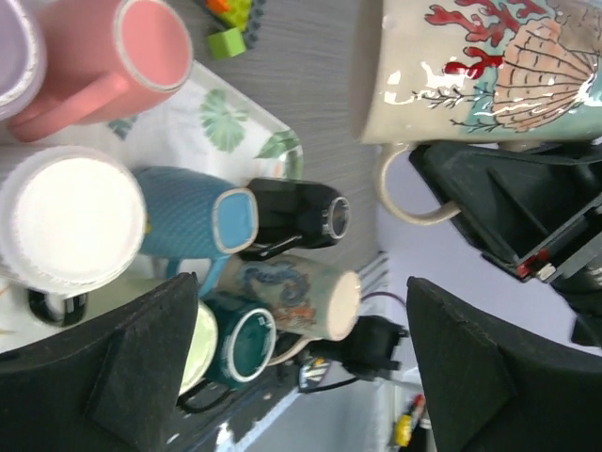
What depth does the camera see pixel column 277, row 90 at?
1. 34.4 cm 2. 52.7 cm
Answer: 2.
Check: pixel column 576, row 36 nearer than 9 cm to camera?
1. No 2. Yes
Answer: 1.
Now find how far pixel column 576, row 36 is from pixel column 38, row 101.
1. 30.0 cm 2. 76.2 cm 3. 18.8 cm 4. 47.8 cm
Answer: 1.
Give the depth of pixel column 510, row 110 relative to the camera.
1. 12.3 cm 2. 19.8 cm 3. 7.6 cm 4. 31.9 cm
Answer: 2.
What's the range from the camera to pixel column 38, row 101?
1. 11.6 cm 2. 55.0 cm 3. 25.3 cm 4. 5.3 cm
Answer: 3.
